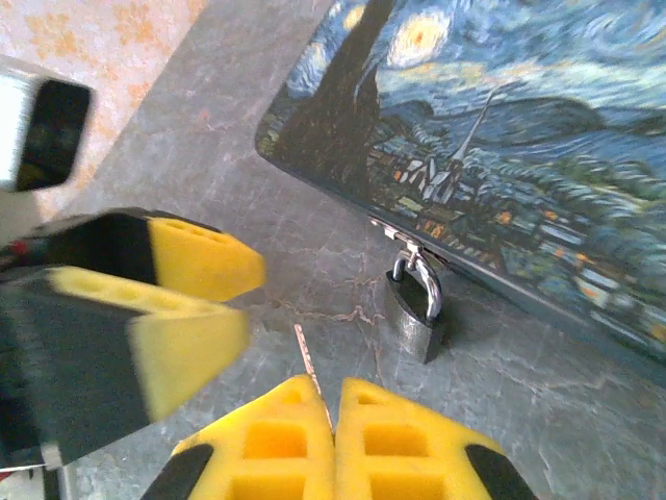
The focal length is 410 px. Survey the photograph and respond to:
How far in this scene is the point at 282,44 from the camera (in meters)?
0.343

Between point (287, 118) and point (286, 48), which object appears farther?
point (286, 48)

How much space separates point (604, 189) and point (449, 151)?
40 mm

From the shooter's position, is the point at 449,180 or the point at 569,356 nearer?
the point at 449,180

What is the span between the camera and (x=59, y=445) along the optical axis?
12.3 cm

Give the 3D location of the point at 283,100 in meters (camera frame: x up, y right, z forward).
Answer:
(0.062, -0.023, 0.173)

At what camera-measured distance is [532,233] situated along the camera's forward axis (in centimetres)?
9.3

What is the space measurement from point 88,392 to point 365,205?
10.0 centimetres

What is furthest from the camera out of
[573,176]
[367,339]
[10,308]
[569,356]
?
[367,339]

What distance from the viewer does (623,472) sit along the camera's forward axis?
12.5 cm

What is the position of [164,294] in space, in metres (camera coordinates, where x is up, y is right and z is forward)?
(-0.016, -0.058, 0.137)

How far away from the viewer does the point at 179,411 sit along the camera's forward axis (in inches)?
10.07

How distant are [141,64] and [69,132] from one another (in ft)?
1.516

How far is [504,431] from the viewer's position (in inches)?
5.81

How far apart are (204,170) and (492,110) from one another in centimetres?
28.2

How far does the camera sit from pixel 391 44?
0.144 m

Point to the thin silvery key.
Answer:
(310,366)

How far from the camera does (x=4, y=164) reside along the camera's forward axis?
13.6cm
